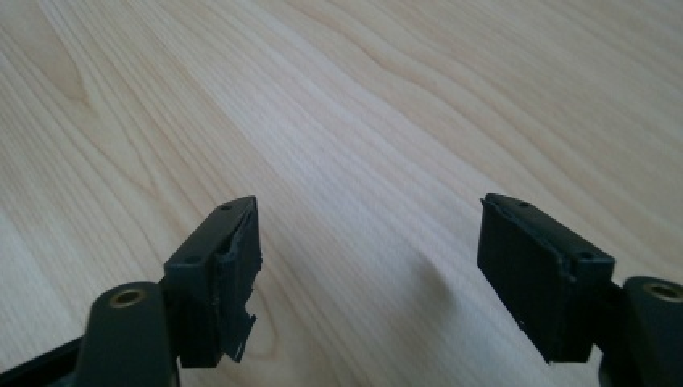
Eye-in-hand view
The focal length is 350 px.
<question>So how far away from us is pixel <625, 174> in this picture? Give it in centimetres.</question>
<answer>14.6 cm.</answer>
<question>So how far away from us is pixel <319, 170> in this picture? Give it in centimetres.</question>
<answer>13.3 cm.</answer>
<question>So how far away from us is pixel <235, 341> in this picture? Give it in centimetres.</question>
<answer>7.5 cm.</answer>
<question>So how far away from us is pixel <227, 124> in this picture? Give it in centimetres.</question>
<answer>13.7 cm.</answer>
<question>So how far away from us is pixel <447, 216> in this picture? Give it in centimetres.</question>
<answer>13.0 cm.</answer>
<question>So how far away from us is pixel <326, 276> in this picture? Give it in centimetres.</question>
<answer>11.7 cm.</answer>
